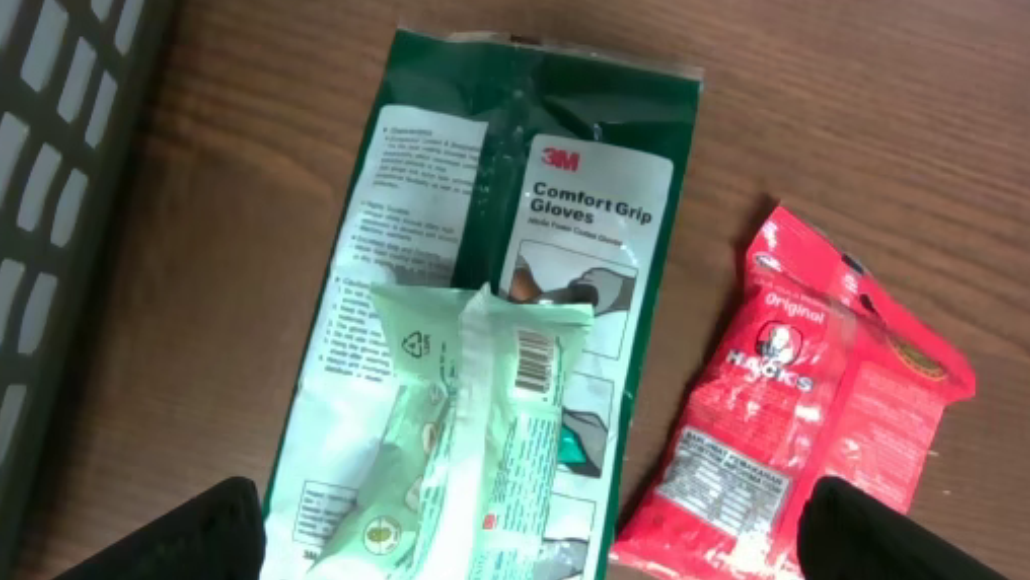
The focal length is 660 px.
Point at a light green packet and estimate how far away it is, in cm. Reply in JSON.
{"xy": [432, 546], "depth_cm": 21.6}
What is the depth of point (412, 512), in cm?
22.2
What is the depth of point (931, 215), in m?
0.323
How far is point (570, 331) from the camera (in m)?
0.254
